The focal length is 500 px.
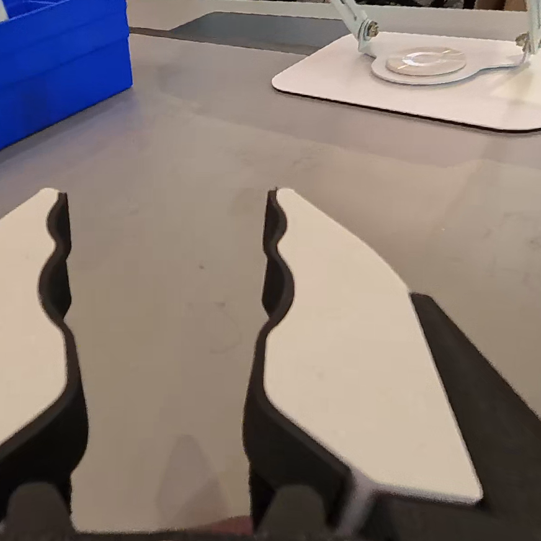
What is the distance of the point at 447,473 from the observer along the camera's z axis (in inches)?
2.78

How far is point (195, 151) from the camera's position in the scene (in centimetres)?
37.9

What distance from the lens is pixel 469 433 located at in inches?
2.99

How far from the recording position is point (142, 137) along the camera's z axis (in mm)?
402

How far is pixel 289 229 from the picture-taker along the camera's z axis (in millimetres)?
110

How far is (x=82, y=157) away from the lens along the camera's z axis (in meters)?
0.383

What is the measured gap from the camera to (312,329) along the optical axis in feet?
0.287
